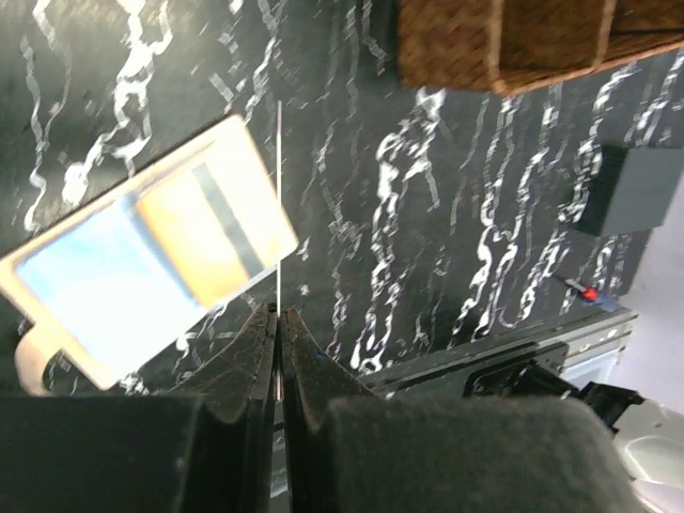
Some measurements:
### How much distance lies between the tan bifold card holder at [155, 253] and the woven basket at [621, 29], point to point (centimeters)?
about 45.2 cm

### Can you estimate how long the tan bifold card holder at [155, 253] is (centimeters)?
about 17.4 cm

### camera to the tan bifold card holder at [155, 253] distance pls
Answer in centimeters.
about 27.1 cm

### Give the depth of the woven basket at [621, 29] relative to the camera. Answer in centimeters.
about 41.0 cm

